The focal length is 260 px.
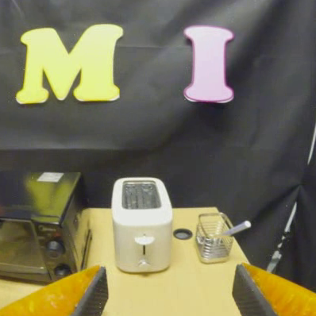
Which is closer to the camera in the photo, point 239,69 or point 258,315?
point 258,315

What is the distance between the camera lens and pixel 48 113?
0.762 metres

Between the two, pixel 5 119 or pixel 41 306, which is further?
pixel 5 119

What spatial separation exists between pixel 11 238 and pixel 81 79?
586 mm

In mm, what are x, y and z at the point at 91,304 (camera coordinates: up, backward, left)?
(-81, -102, 33)

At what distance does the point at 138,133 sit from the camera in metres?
0.823

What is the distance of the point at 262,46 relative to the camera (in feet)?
2.527

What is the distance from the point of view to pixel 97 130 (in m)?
0.805

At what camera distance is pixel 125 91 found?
785mm

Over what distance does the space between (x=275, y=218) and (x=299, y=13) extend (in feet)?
3.196

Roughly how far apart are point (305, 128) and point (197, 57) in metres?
0.516

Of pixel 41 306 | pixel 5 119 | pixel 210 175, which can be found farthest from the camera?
pixel 210 175

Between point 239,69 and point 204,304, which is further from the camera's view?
point 239,69

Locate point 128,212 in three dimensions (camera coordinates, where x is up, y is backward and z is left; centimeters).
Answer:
(-13.0, -52.2, 6.3)

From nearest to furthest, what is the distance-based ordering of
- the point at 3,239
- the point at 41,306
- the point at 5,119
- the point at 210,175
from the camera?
the point at 41,306, the point at 3,239, the point at 5,119, the point at 210,175

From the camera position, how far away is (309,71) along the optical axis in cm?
79.5

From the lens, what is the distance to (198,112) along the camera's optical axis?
821 mm

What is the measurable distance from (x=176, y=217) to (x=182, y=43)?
0.646 meters

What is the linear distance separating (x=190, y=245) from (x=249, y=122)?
1.692ft

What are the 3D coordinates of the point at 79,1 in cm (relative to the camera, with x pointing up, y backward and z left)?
(61.2, -68.1, 26.8)

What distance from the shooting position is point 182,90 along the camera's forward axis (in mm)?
796

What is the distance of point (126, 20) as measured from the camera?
2.366 feet

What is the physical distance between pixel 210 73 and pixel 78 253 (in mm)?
706
